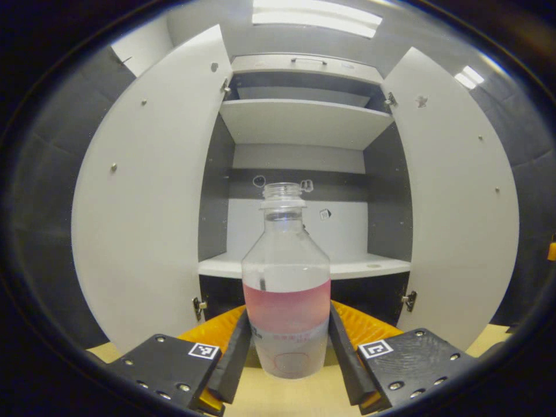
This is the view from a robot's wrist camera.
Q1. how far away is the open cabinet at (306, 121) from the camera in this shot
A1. 507 millimeters.

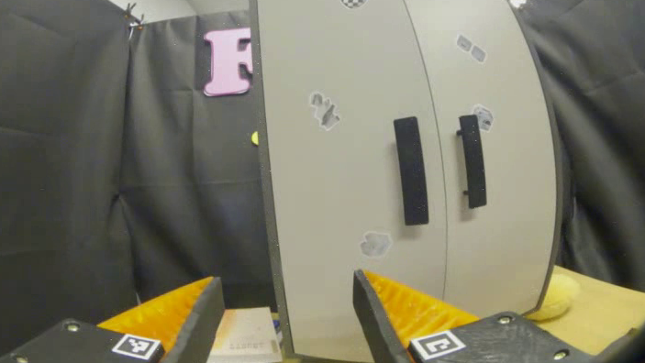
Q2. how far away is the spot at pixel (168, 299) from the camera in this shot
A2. 112 millimeters.

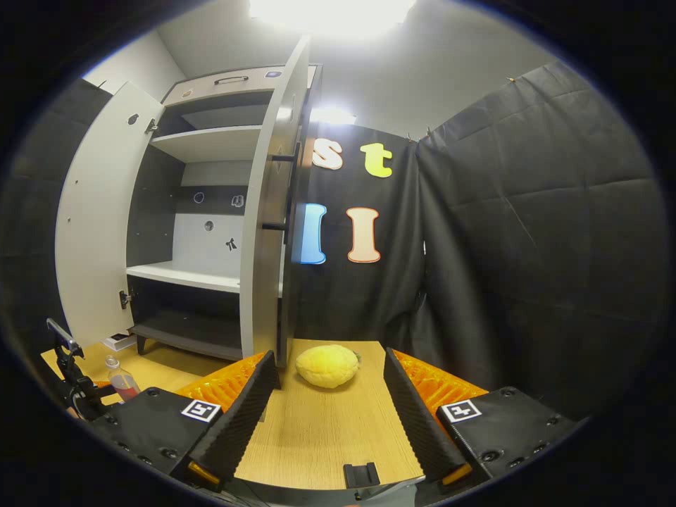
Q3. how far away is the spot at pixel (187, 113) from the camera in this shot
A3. 510 millimeters.

